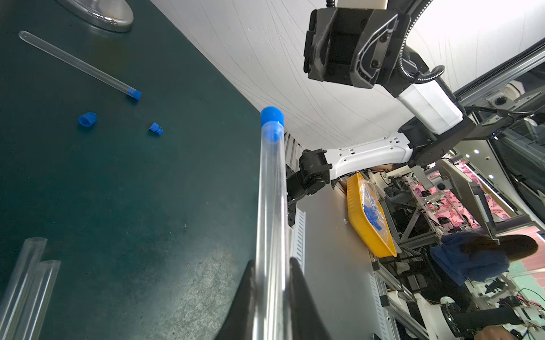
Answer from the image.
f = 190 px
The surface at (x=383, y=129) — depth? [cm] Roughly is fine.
75 cm.
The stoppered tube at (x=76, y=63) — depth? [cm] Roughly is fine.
33 cm.
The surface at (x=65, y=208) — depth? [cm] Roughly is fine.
23 cm.
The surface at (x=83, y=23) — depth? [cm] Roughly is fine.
38 cm.
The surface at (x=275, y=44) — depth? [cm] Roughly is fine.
64 cm.
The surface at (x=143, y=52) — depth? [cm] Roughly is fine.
46 cm.
